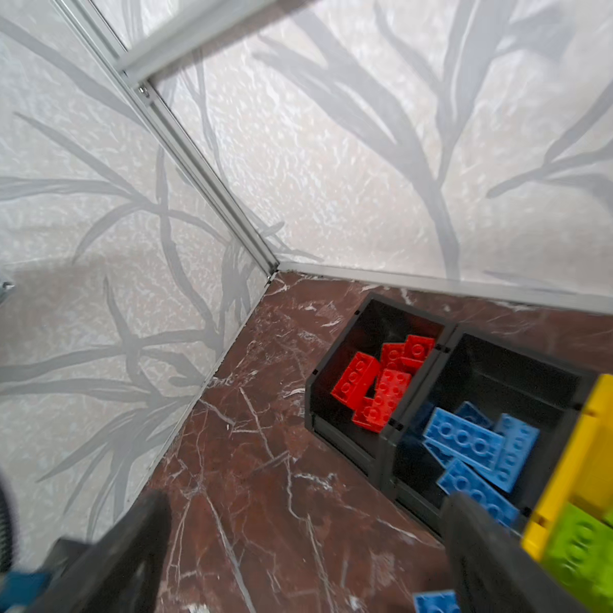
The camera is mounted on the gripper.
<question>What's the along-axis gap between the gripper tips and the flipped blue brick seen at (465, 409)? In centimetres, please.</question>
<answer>22.5 centimetres</answer>
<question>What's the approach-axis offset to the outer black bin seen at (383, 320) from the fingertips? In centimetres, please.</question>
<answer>35.3 centimetres</answer>
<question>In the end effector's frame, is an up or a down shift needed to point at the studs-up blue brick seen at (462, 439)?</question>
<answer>down</answer>
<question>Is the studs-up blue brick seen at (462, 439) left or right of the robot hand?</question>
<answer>right</answer>
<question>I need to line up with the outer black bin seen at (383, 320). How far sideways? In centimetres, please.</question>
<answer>10.8 centimetres to the right</answer>
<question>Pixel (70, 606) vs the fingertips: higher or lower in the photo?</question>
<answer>lower</answer>
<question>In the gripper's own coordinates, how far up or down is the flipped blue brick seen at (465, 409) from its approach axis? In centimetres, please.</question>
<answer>16.9 centimetres down</answer>
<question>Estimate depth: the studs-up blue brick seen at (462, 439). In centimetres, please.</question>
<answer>34.1 centimetres</answer>
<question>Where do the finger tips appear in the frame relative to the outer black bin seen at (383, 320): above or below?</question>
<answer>below</answer>
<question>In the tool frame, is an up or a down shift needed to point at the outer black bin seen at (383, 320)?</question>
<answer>down</answer>
